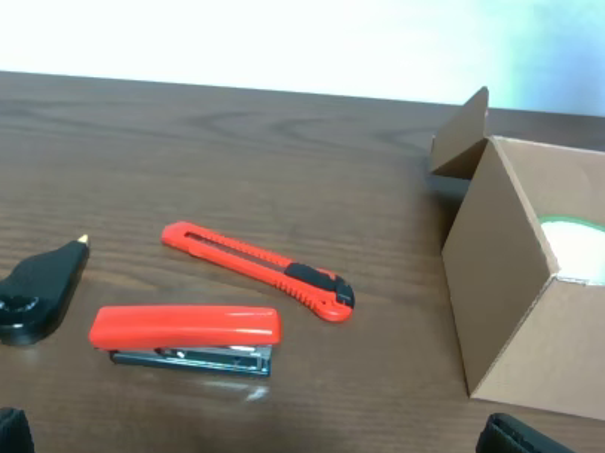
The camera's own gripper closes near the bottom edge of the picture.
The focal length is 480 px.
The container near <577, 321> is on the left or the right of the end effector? Right
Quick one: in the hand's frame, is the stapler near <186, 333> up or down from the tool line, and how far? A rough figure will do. 71 millimeters down
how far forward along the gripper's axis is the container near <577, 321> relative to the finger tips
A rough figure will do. 122 millimeters
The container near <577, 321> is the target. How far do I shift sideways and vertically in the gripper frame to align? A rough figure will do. 154 millimeters to the right, 50 millimeters down
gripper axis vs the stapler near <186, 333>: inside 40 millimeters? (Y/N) N
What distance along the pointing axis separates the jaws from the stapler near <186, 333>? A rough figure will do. 144 millimeters
